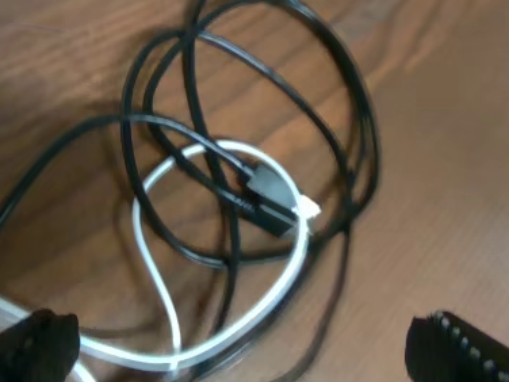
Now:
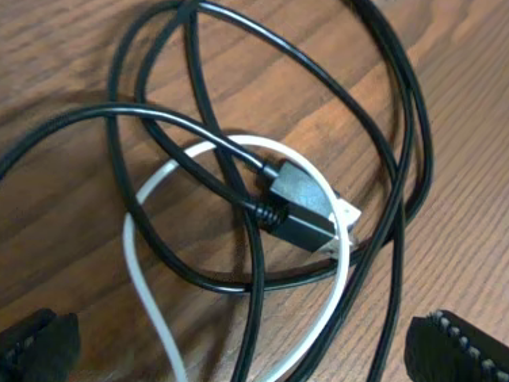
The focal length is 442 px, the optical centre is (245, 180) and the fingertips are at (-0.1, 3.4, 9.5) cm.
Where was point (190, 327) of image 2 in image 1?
[181, 288]
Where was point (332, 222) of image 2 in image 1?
[295, 214]
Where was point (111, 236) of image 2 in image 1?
[122, 216]
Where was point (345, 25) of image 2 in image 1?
[315, 55]
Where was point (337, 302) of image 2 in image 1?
[296, 276]
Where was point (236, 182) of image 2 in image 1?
[220, 178]
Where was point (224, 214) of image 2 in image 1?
[210, 203]
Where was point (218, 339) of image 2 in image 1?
[201, 299]
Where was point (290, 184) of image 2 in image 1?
[263, 182]
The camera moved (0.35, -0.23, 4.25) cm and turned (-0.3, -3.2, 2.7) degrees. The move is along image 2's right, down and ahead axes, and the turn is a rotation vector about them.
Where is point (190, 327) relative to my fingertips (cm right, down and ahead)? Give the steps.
Same point in image 1: (181, 288)
Lens distortion: small
Corrected for the turn = (181, 288) rotated by (0.3, 3.2, -2.7) degrees = (211, 287)
Shift in y = 287 - 327 = -40 px
Pixels from centre = 287 - 180 = 107 px
Depth = (focal length * move down - pixels from centre * move ahead) / shift = (442 * (-0.23) - 107 * 4.25) / (-40) = (-101.66 - 454.75) / (-40) = -556.41 / (-40) = 13.9 cm
Right of the camera = (x - centre x) * depth / focal length = (190 - 245) * 13.9 / 442 = -1.7 cm
Down from the camera = (y - centre y) * depth / focal length = (327 - 180) * 13.9 / 442 = 4.6 cm
Offset = (right, down, depth) - fingertips = (-1.7, 4.6, 13.9) - (-0.1, 3.4, 9.5) = (-1.6, 1.2, 4.4) cm
Between the fingers? no
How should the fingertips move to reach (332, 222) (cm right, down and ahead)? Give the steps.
Same point in image 1: (295, 214)
Lens distortion: small
Corrected for the turn = (295, 214) rotated by (0.3, 3.2, -2.7) degrees = (322, 209)
Shift in y = 209 - 222 = -13 px
Pixels from centre = 209 - 180 = 29 px
Depth = (focal length * move down - pixels from centre * move ahead) / shift = (442 * (-0.23) - 29 * 4.25) / (-13) = (-101.66 - 123.25) / (-13) = -224.91 / (-13) = 17.3 cm
Right of the camera = (x - centre x) * depth / focal length = (332 - 245) * 17.3 / 442 = 3.4 cm
Down from the camera = (y - centre y) * depth / focal length = (222 - 180) * 17.3 / 442 = 1.6 cm
Offset = (right, down, depth) - fingertips = (3.4, 1.6, 17.3) - (-0.1, 3.4, 9.5) = (3.5, -1.8, 7.8) cm
Between the fingers? no
